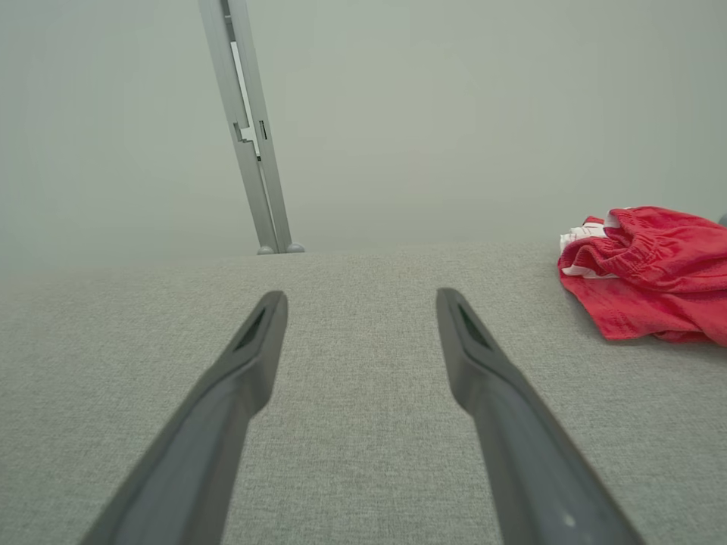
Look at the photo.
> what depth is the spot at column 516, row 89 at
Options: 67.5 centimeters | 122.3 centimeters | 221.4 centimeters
67.5 centimeters
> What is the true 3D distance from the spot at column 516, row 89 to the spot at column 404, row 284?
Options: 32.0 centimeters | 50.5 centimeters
50.5 centimeters
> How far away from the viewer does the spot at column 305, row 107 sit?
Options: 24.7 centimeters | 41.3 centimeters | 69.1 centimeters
69.1 centimeters
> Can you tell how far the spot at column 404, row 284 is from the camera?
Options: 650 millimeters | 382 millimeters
382 millimeters
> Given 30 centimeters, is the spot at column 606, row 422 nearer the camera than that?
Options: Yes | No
Yes
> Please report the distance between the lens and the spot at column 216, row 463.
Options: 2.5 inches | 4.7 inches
2.5 inches
